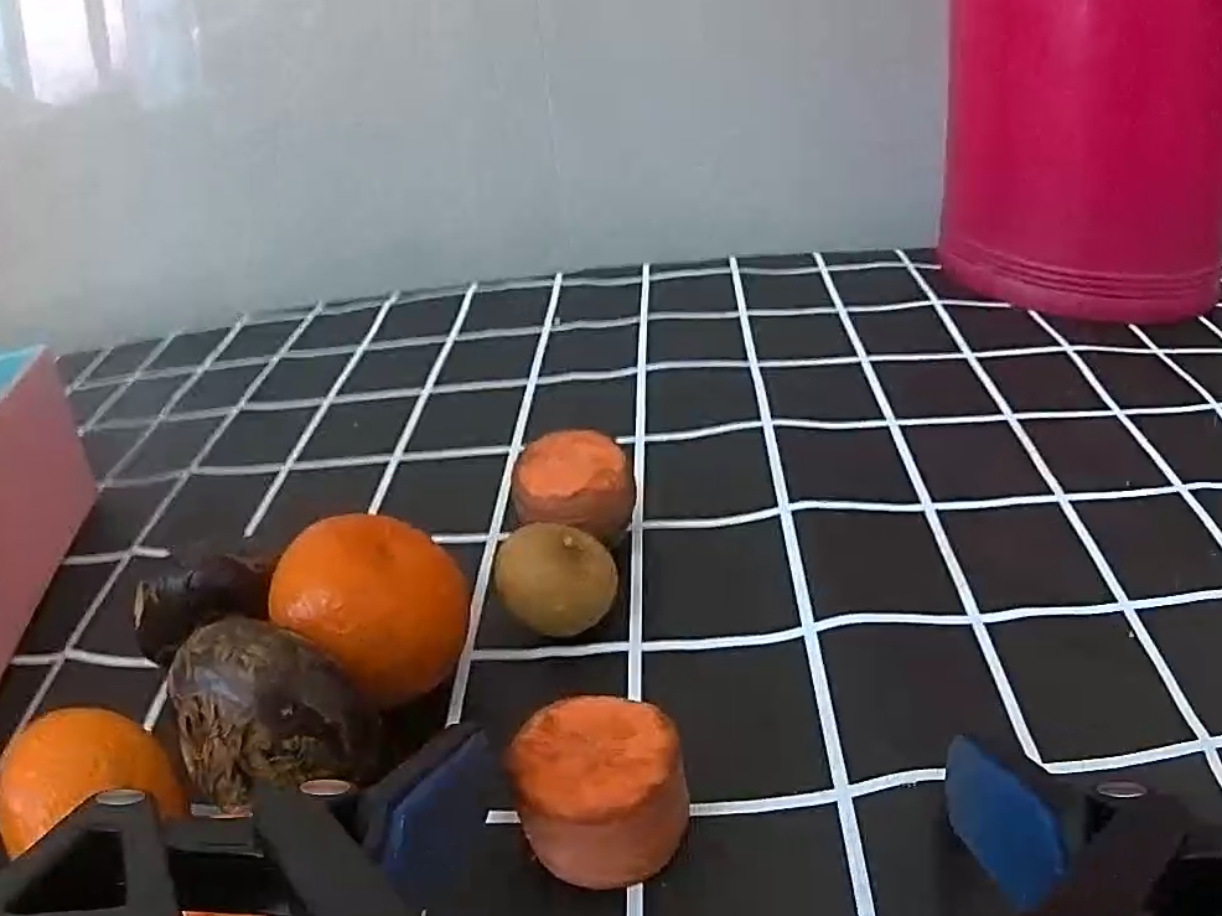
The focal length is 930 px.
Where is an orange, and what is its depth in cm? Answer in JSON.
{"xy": [358, 583], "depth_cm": 17.0}
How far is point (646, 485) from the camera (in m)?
0.261
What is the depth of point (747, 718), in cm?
18.5
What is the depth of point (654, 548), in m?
0.236
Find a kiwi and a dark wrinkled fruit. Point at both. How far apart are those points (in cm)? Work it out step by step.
Kiwi: at (550, 572), depth ~ 19.6 cm
Dark wrinkled fruit: at (262, 705), depth ~ 14.5 cm
Gap across the image ~ 4.8 cm
Depth gap = 19.6 - 14.5 = 5.1 cm
Distance = sqrt(gap across the image**2 + depth gap**2) = sqrt(4.8**2 + 5.1**2) = 7.0 cm
